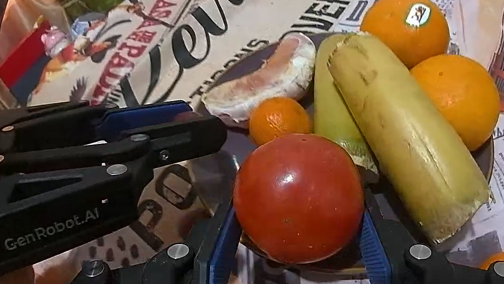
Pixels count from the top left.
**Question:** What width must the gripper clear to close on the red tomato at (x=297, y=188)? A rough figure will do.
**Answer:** around 4 cm

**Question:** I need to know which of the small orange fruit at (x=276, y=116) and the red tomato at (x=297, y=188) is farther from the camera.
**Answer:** the small orange fruit

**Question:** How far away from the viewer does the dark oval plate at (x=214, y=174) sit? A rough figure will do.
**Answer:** around 16 cm

